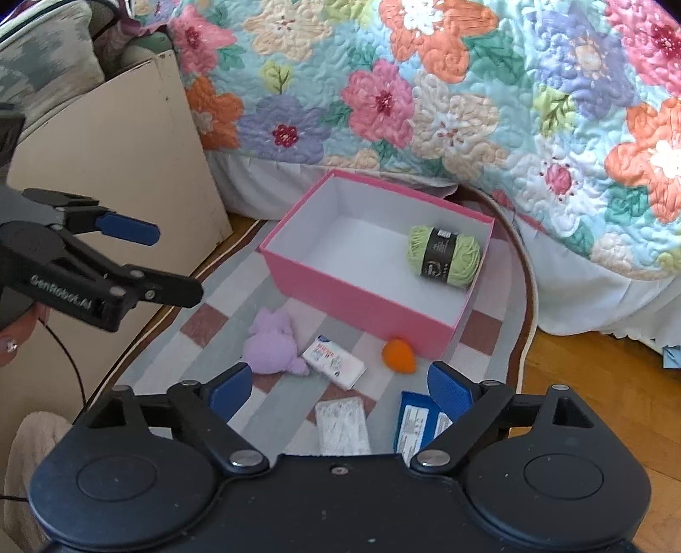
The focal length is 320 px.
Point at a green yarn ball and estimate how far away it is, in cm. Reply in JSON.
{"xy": [445, 255], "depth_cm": 44.4}
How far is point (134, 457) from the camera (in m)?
0.048
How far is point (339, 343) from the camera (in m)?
0.453
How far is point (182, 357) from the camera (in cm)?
44.8
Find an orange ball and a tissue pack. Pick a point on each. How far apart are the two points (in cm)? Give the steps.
Orange ball: pixel (398, 354), depth ≈ 40.4 cm
Tissue pack: pixel (334, 361), depth ≈ 41.5 cm
Gap across the image ≈ 8.4 cm
Depth gap = 41.5 - 40.4 = 1.1 cm
Straight-line distance = sqrt(gap across the image^2 + depth gap^2) = sqrt(8.4^2 + 1.1^2) = 8.5 cm
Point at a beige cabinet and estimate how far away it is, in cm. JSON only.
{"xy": [127, 140], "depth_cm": 32.9}
